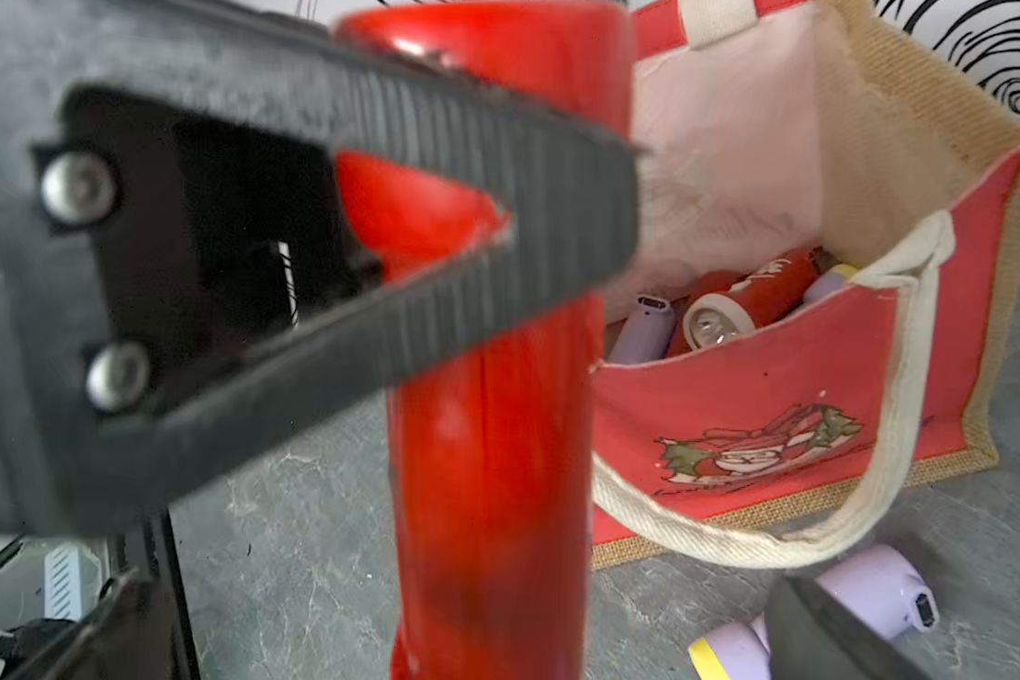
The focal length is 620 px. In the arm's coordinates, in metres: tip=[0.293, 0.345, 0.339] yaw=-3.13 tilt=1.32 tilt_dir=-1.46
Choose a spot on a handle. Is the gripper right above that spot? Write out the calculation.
Handle: pixel (908, 270)
Spot straight below the gripper: (480, 616)
Error right in the image ~ 0.120 m
Error up in the image ~ 0.116 m
Image right, in the arm's axes = (cos(yaw), sin(yaw)) = (cos(-3.13), sin(-3.13)) = (-1.000, -0.012)
Image up, in the arm's axes = (-sin(yaw), cos(yaw)) = (0.012, -1.000)
Move = error right * image right + error up * image up = 0.120 * (-1.000, -0.012) + 0.116 * (0.012, -1.000) = (-0.119, -0.117) m
New position = tip + move = (0.293, 0.345) + (-0.119, -0.117) = (0.174, 0.228) m
Distance to move = sqrt((-0.119)**2 + (-0.117)**2) = 0.167 m
Lined up (within 0.02 m)? 0.167 >= 0.02, so no
